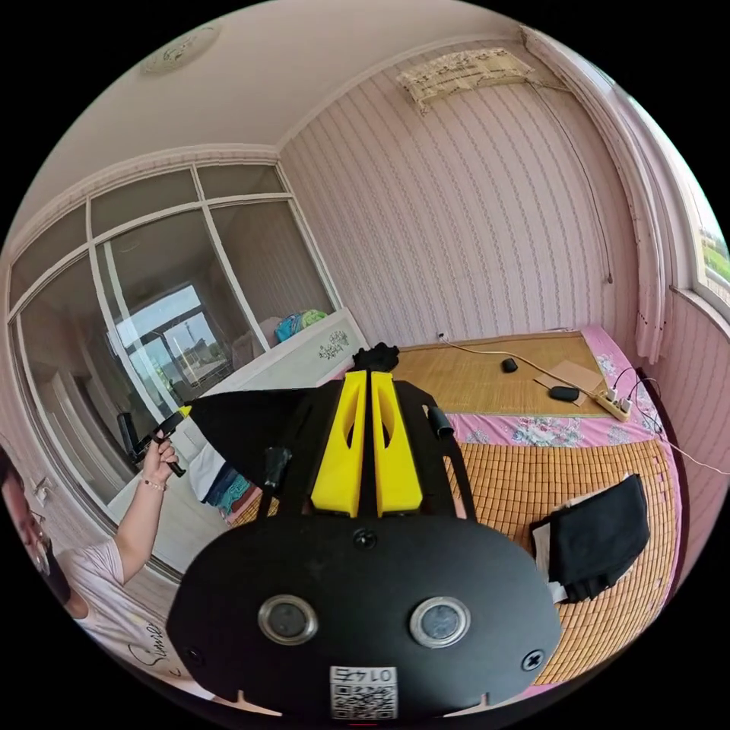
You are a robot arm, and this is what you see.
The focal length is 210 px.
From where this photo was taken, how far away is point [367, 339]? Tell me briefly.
2.09 m.

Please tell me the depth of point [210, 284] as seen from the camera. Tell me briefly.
1.20 m, roughly.

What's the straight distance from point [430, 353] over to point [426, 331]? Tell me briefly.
Straight line: 0.26 m.

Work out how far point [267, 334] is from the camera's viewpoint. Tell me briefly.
Around 1.61 m.

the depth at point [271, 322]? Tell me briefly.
Approximately 1.68 m.

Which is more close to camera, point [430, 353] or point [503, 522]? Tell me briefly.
That's point [503, 522].

